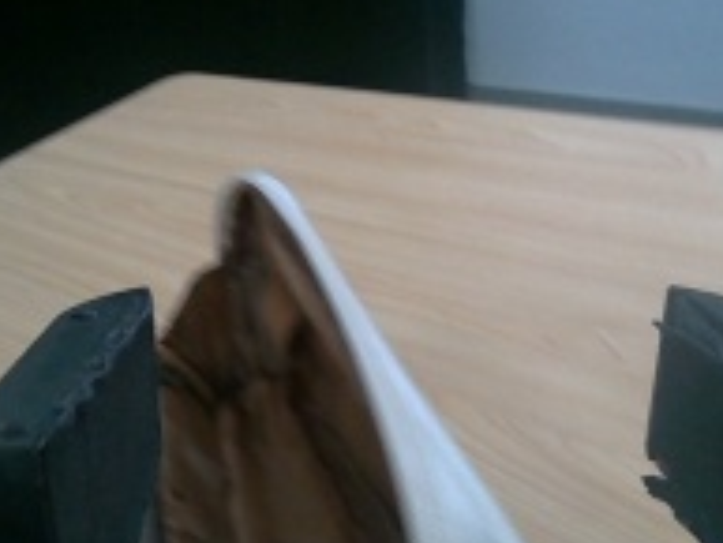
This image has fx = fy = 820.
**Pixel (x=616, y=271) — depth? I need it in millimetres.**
Looks like 369 millimetres.

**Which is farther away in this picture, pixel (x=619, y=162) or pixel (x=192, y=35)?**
Pixel (x=192, y=35) sits farther back.

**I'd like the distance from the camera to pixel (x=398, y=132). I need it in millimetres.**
537 millimetres from the camera.

